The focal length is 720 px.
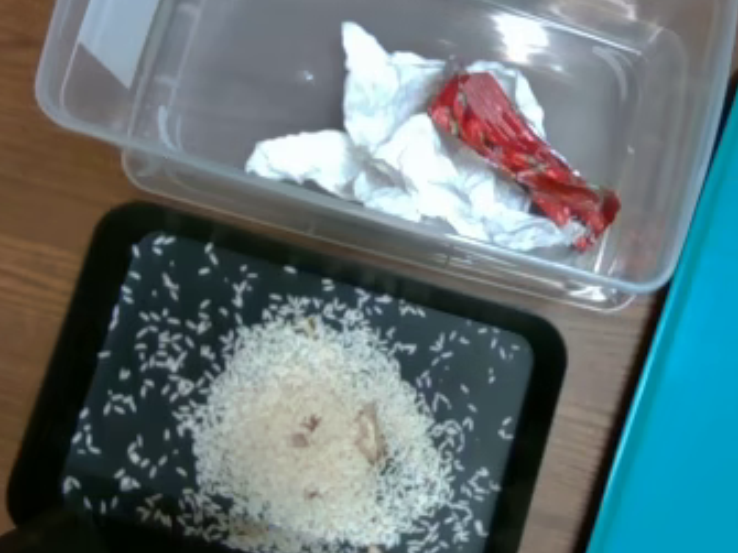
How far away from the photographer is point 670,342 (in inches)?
16.89

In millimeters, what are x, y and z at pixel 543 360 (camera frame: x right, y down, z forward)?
(106, 51, 428)

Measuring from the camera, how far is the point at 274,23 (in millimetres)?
456

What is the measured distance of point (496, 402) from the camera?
42.7 cm

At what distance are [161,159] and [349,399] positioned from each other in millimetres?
169

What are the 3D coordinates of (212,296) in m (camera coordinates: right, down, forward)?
(-0.091, 0.012, 0.436)

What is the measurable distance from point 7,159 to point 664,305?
0.41 meters

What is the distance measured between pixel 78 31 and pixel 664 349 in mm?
366

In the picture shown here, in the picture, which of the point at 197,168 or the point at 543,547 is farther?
the point at 543,547

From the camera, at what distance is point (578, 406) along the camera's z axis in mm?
429

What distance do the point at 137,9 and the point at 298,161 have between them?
0.393 ft

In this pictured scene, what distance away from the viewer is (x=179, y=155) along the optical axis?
387 mm

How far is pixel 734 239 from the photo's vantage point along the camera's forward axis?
437 mm

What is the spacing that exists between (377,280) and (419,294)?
0.03 meters

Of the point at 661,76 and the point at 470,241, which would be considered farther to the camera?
the point at 661,76

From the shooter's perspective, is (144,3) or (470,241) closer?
(470,241)

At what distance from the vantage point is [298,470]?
423 mm

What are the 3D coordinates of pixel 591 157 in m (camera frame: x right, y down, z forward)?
(0.142, -0.076, 0.445)

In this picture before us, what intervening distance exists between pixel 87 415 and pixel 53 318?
61 mm

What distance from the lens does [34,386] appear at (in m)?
0.43

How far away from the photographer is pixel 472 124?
38.3cm
